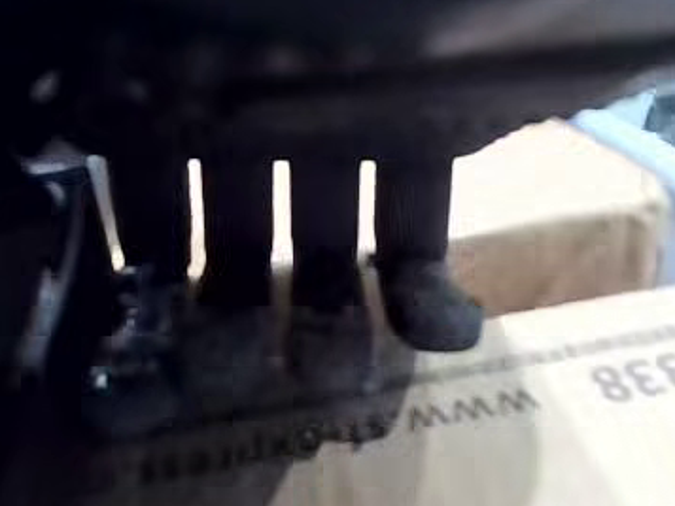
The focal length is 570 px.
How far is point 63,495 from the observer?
73mm

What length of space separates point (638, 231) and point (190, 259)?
92 millimetres

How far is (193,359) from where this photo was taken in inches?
3.69

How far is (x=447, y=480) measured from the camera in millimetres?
79

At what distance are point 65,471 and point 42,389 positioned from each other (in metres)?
0.013

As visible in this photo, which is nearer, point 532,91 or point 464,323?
point 532,91

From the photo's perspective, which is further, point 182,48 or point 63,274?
point 63,274

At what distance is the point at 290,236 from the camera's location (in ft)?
0.368

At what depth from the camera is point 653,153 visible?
0.581 ft

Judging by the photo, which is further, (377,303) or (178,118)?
(377,303)

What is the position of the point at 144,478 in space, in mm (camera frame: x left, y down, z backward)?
(27, 33, -77)

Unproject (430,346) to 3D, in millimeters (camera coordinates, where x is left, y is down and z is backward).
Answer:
(-15, 16, -97)

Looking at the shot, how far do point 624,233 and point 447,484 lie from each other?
76 millimetres

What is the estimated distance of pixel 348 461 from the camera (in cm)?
8.0

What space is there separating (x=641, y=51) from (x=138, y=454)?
0.268 feet

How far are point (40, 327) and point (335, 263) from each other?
53 mm

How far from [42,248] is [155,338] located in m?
0.032

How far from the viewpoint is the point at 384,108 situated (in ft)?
0.223

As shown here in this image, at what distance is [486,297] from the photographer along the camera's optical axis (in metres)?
0.127

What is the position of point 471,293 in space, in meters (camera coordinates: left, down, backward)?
(-0.028, 0.009, -0.125)

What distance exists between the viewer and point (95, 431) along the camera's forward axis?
0.081 m
